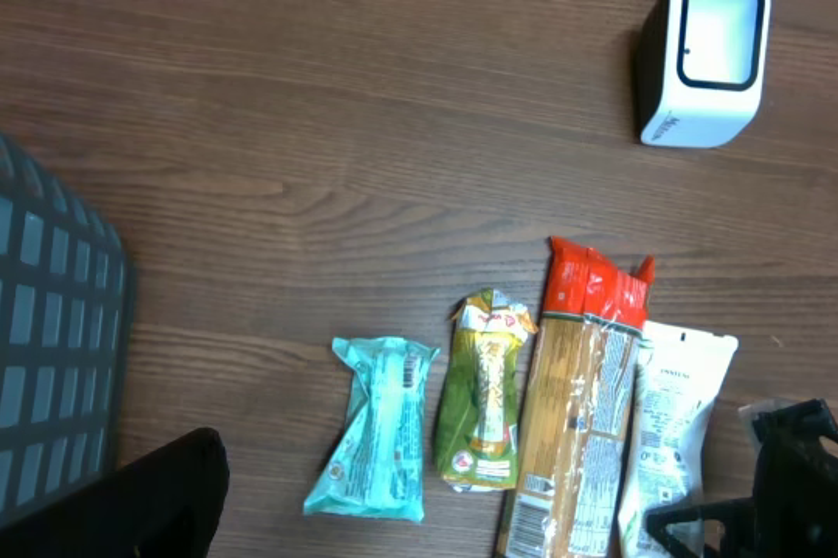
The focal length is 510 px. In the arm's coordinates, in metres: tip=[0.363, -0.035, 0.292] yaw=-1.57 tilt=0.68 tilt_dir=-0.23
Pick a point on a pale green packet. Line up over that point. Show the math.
Pale green packet: pixel (368, 485)
Where the gripper would land: (409, 404)
Offset right in the image ≈ -0.025 m
Offset up in the image ≈ -0.054 m
Image right, in the arm's axes = (cos(yaw), sin(yaw)) = (cos(-1.57), sin(-1.57)) = (0.001, -1.000)
Image up, in the arm's axes = (-sin(yaw), cos(yaw)) = (1.000, 0.001)
Move = offset right * image right + offset up * image up = -0.025 * (0.001, -1.000) + (-0.054) * (1.000, 0.001) = (-0.054, 0.025) m
Goal = tip + move = (0.363, -0.035) + (-0.054, 0.025) = (0.309, -0.010) m
Distance to move = sqrt((-0.054)^2 + 0.025^2) = 0.060 m
Lined up before moving (within 0.02 m)? 0.060 >= 0.02, so no
